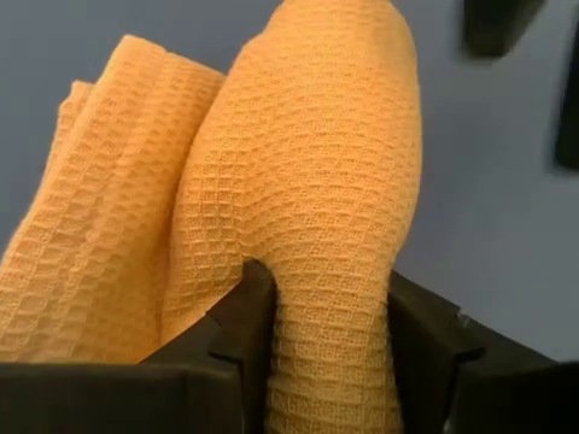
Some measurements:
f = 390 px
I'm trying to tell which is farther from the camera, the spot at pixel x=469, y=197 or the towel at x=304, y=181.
spot at pixel x=469, y=197
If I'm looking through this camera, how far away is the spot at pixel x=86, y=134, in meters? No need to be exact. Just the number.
0.09
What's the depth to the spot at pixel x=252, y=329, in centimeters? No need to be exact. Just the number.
7
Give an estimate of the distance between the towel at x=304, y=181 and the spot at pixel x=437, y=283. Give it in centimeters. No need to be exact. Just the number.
8
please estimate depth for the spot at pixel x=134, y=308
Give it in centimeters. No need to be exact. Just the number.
10
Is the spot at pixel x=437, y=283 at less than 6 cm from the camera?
no
